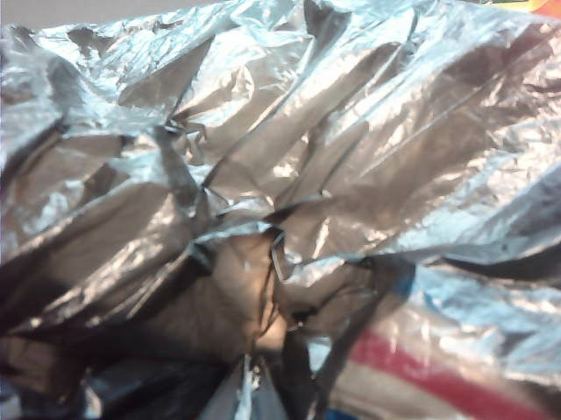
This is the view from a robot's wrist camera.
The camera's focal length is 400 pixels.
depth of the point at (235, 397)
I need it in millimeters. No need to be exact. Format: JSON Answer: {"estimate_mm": 80}
